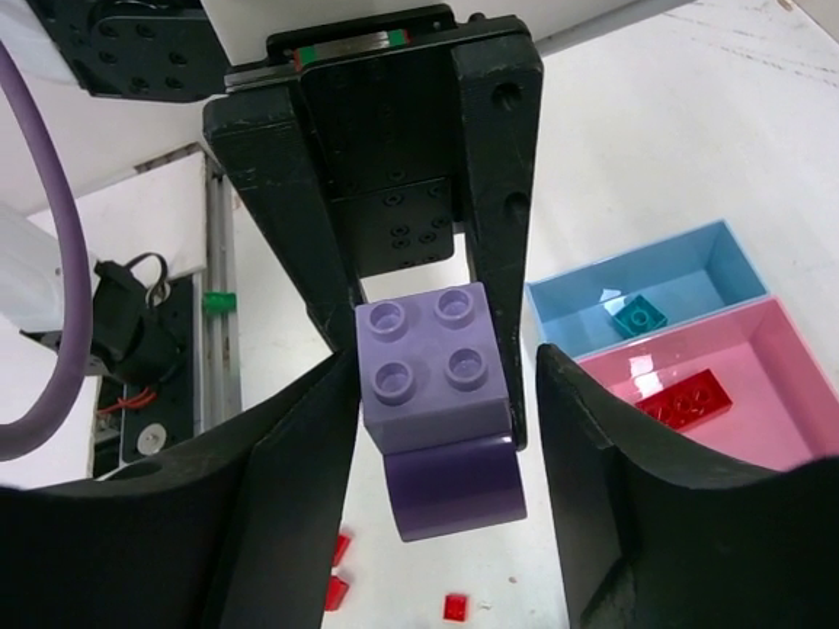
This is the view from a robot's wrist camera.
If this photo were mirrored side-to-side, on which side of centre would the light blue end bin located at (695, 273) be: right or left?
left
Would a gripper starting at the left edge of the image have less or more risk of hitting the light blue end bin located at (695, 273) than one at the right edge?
less
